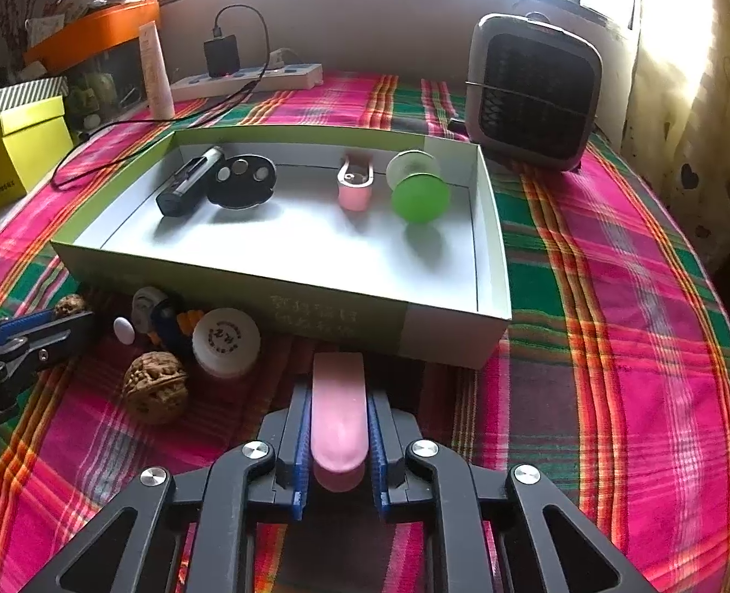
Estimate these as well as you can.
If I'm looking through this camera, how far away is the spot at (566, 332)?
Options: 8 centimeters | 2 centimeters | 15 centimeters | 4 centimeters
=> 15 centimeters
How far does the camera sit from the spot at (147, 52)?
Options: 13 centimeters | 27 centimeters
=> 27 centimeters
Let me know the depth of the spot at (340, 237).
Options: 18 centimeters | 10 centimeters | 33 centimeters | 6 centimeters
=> 18 centimeters
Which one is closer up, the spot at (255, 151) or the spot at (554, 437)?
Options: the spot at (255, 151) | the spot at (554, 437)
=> the spot at (554, 437)
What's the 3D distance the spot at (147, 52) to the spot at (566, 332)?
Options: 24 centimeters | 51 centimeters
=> 51 centimeters
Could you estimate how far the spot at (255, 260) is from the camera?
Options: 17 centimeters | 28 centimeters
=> 17 centimeters
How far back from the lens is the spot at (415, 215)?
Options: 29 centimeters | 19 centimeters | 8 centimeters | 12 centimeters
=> 19 centimeters
